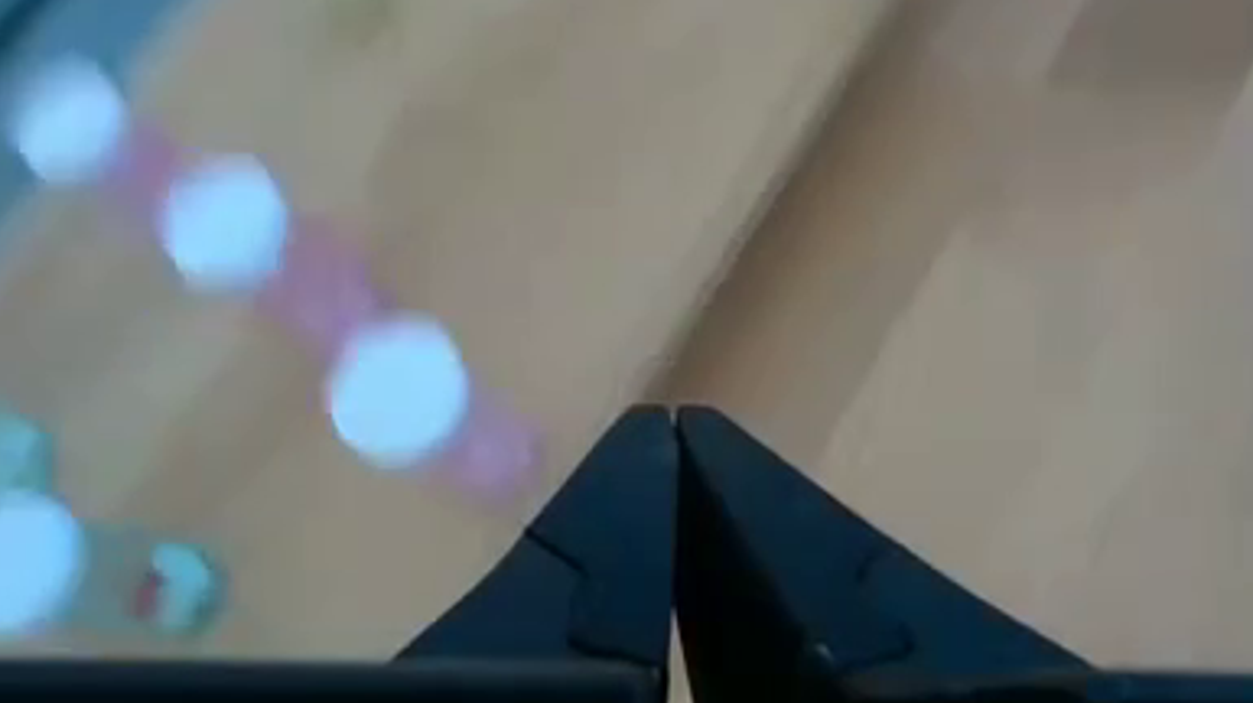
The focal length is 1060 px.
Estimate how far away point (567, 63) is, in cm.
29.1
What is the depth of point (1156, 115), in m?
0.290
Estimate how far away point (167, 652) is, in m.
0.255
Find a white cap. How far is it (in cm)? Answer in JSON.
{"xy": [14, 548], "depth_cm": 20.7}
